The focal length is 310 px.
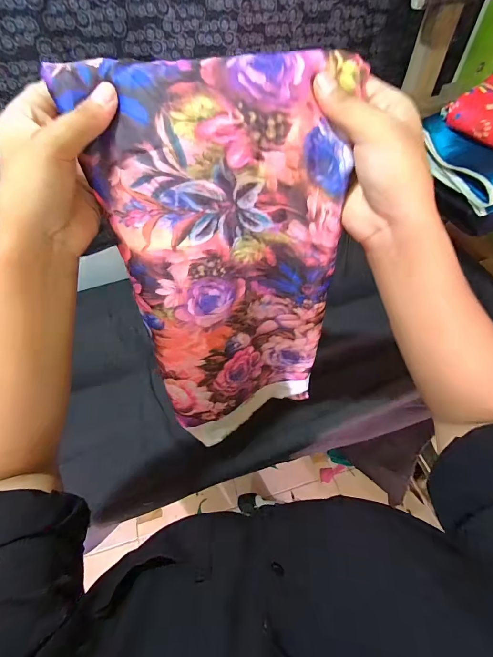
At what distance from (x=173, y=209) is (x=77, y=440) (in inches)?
16.30

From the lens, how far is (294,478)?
49.93 inches

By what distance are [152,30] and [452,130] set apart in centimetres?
54.1

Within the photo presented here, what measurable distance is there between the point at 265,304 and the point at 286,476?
1.137 m

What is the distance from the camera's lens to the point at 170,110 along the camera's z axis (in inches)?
7.55

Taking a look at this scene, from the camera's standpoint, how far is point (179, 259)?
0.260 m

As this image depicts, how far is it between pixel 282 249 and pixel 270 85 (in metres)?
0.117

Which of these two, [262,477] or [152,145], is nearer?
[152,145]

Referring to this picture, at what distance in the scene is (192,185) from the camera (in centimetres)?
22.1

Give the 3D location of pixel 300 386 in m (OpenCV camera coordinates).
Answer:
(0.086, 0.092, 0.486)

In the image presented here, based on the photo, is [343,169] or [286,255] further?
[286,255]

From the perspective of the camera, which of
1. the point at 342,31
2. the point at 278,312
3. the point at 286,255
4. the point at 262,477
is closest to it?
the point at 286,255

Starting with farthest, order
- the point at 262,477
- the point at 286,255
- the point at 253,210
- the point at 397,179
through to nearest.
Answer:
1. the point at 262,477
2. the point at 286,255
3. the point at 253,210
4. the point at 397,179

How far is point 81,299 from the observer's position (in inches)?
24.03

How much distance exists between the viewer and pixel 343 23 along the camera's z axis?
24.48 inches

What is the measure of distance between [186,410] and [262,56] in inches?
13.75

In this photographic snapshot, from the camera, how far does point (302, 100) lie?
7.84 inches

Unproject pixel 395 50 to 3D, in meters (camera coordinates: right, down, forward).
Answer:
(0.328, -0.610, 0.672)

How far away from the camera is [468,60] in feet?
2.522

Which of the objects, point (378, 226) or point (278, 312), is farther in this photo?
point (278, 312)

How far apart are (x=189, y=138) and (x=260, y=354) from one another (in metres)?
0.259

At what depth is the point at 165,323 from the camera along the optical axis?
0.292 metres

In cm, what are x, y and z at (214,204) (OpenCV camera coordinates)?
(-2.5, -9.6, 23.8)
